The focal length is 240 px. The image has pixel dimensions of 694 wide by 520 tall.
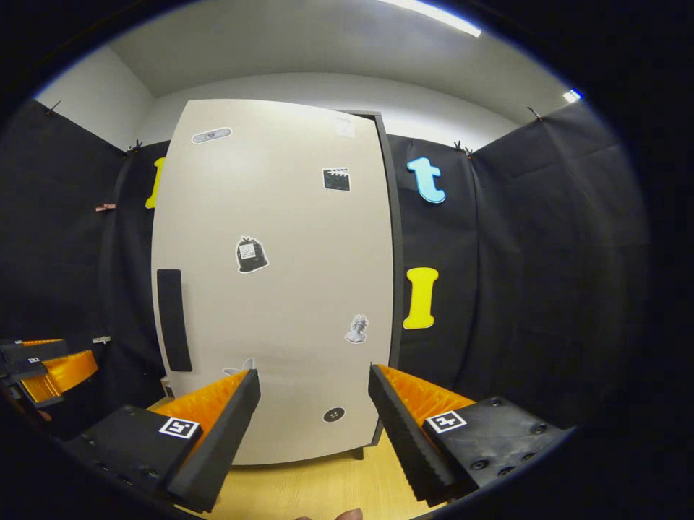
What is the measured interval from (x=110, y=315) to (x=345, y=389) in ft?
3.222

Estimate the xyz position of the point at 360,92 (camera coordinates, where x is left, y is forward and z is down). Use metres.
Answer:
(-0.148, 1.104, -1.190)

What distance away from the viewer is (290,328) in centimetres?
30.5

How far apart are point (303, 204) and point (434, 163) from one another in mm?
1040

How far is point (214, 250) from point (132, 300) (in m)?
0.774

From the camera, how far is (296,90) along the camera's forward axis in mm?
1028

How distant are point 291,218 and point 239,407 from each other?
274 millimetres

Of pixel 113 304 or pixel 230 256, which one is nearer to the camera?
pixel 230 256

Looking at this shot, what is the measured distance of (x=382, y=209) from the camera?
37.6cm

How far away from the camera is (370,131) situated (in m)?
0.384

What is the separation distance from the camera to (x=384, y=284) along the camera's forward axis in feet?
1.211

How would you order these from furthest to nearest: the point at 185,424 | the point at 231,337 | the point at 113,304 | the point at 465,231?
the point at 465,231 → the point at 113,304 → the point at 231,337 → the point at 185,424

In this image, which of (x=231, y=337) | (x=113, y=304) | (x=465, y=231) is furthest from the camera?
(x=465, y=231)

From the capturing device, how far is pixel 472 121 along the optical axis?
1.223m

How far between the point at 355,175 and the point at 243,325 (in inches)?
12.25

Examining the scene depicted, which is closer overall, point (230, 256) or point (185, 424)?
point (185, 424)

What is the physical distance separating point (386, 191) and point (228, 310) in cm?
32.7

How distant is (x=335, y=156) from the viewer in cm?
34.8

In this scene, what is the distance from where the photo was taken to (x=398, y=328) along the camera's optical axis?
0.378 metres

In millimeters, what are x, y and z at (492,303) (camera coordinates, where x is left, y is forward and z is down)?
(-715, 946, 226)

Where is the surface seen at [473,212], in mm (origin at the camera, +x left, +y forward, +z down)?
(-677, 1079, -280)

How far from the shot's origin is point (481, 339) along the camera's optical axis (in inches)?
38.23

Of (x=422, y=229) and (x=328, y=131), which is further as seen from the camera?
(x=422, y=229)
